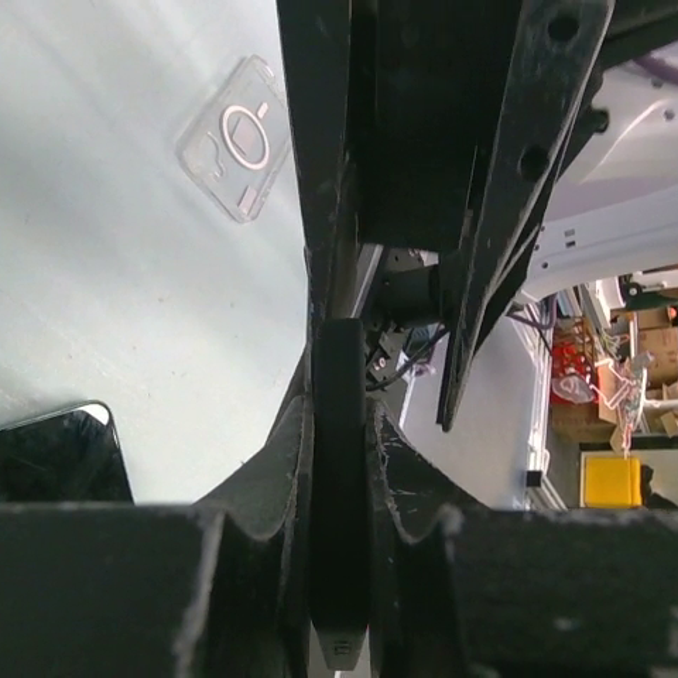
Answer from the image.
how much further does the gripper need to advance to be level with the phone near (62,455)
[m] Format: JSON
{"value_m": 0.061}

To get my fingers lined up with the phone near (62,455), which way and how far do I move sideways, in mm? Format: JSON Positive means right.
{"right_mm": -153}

